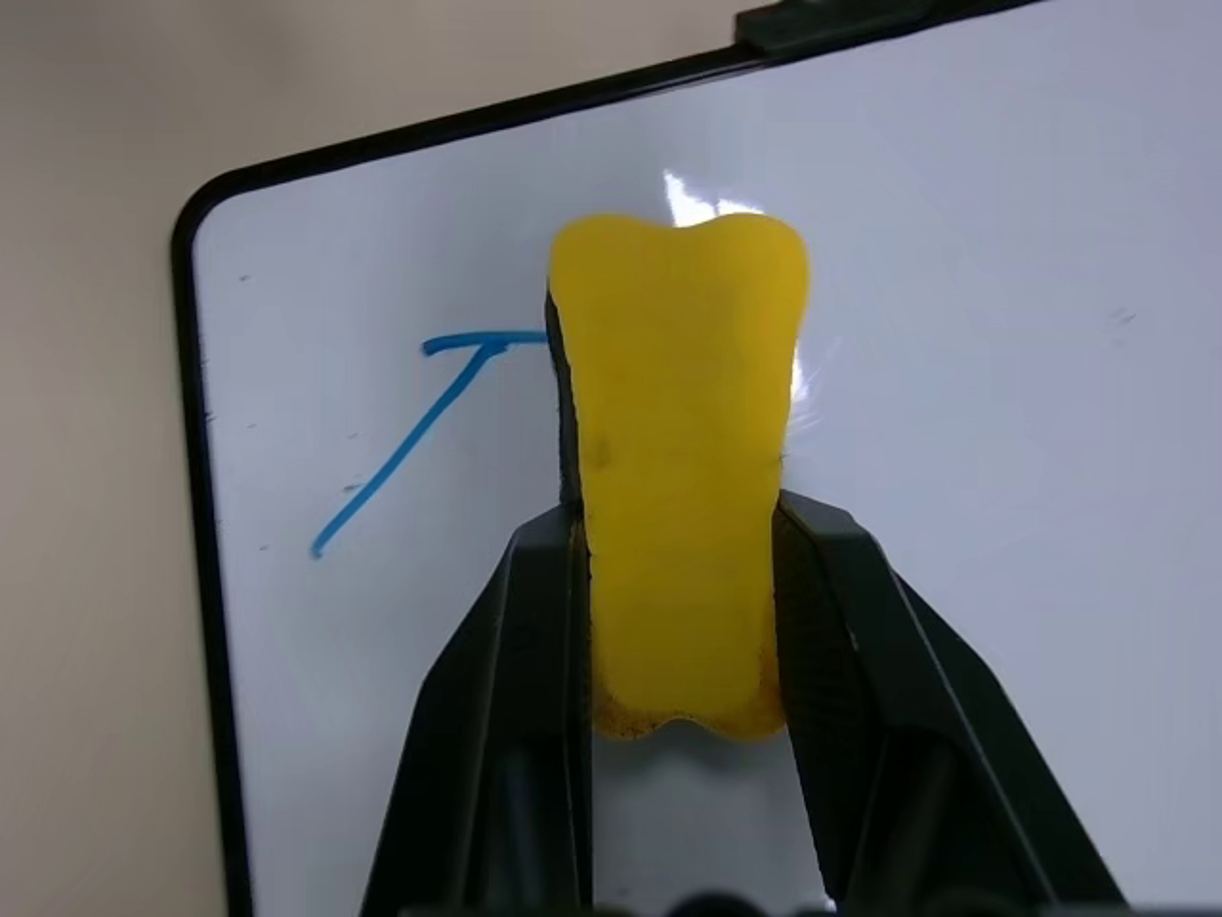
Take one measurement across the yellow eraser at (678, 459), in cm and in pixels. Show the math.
Real span ≈ 6.0 cm
Edge pixels: (678, 228), (678, 719)
Span in pixels = 719 - 228 = 491 px
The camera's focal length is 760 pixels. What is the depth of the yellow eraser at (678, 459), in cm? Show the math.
Depth = focal length · real span / span in pixels = 760 · 6.0 / 491 = 9.3 cm
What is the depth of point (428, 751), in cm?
6.2
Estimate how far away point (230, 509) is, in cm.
12.3
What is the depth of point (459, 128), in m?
0.128
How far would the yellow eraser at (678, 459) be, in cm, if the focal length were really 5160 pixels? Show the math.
Depth = focal length · real span / span in pixels = 5160 · 6.0 / 491 = 63.1 cm
